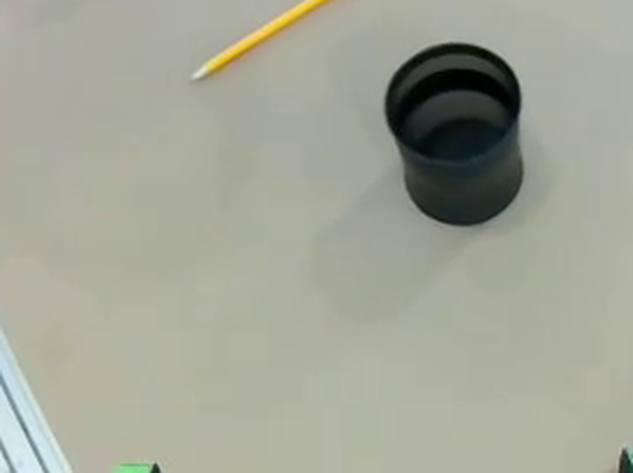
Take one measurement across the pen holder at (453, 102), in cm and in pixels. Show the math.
True span ≈ 12.0 cm
Opposite edges: (452, 44), (452, 224)
Span in pixels = 224 - 44 = 180 px
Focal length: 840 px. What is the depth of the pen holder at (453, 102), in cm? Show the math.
Depth = focal length × true span / span in pixels = 840 × 12.0 / 180 = 56.0 cm
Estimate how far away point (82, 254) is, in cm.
61.1
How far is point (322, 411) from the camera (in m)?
0.54
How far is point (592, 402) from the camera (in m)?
0.51
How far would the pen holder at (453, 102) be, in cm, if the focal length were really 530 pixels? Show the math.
Depth = focal length × true span / span in pixels = 530 × 12.0 / 180 = 35.3 cm
